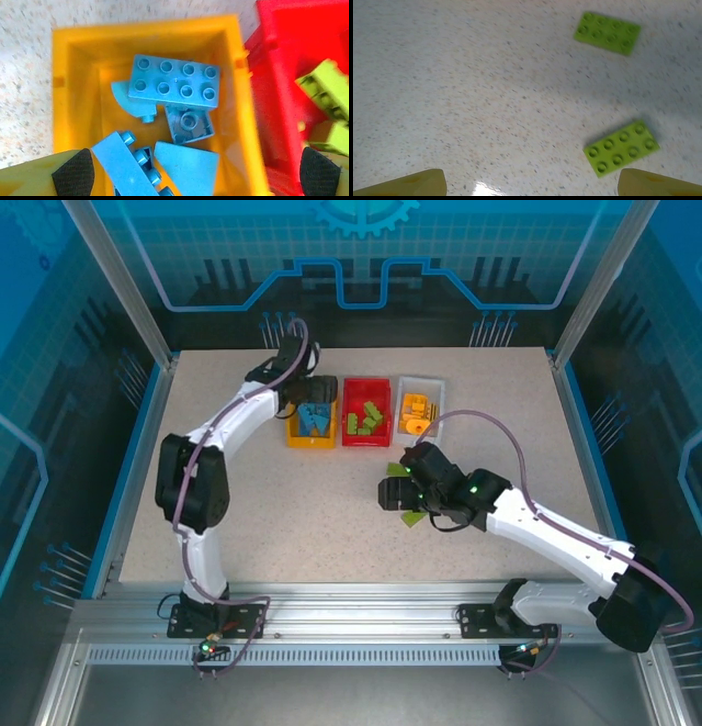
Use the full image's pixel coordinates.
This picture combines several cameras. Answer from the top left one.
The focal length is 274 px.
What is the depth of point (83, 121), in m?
0.183
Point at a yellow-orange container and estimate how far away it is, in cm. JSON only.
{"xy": [144, 30], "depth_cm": 17.6}
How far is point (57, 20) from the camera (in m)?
0.252
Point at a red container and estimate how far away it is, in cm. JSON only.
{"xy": [334, 9], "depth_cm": 20.5}
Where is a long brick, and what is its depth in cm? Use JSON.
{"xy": [134, 181], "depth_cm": 17.1}
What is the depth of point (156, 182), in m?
0.175
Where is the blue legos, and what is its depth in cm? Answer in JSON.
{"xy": [175, 81], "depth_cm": 19.3}
